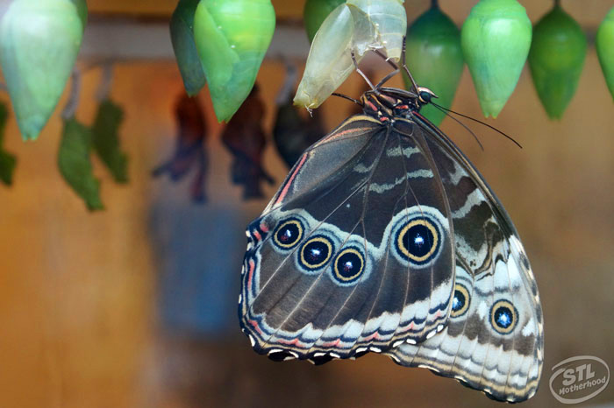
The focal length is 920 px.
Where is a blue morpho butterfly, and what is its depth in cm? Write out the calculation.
Pixel: (394, 257)
Edges: (286, 181), (541, 362)
Size in the image = sqrt((541 - 286)^2 + (362 - 181)^2) = 313 px
Physical size ≈ 7.7 cm
Distance from the camera = focal length * physical size / size in the image = 920 * 7.7 / 313 = 22.6 cm
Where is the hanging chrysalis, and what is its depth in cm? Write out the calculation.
Pixel: (189, 148)
Edges: (189, 97), (192, 200)
Size in the image = sqrt((192 - 189)^2 + (200 - 97)^2) = 103 px
Physical size ≈ 3.9 cm
Distance from the camera = focal length * physical size / size in the image = 920 * 3.9 / 103 = 34.8 cm
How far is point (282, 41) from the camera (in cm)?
33.1
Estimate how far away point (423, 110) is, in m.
0.218
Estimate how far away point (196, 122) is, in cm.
33.2
